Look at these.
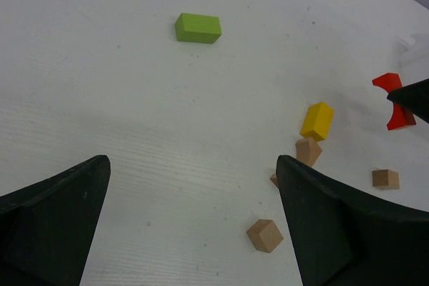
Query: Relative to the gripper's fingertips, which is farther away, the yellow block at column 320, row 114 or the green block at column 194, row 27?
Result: yellow block
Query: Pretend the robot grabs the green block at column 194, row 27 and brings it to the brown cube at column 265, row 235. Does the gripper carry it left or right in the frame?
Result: right
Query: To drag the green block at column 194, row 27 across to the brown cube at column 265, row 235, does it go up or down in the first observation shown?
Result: down
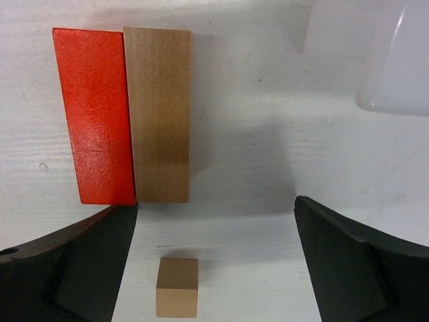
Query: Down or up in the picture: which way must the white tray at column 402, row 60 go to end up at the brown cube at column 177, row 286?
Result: down
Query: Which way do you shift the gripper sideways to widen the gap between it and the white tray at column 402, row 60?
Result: left
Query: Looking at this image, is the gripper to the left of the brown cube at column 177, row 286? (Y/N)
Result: N
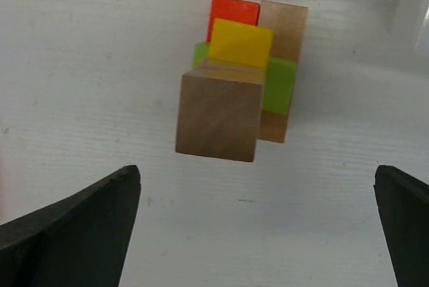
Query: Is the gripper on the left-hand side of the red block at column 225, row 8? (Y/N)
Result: N
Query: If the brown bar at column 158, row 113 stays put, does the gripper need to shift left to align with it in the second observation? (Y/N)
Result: Y
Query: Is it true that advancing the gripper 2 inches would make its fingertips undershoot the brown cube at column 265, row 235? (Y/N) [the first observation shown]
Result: N
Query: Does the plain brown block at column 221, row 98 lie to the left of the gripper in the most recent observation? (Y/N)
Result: Y
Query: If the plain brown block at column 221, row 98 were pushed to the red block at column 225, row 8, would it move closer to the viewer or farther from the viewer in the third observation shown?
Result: farther
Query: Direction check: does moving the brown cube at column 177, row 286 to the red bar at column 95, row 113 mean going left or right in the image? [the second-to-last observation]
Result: left
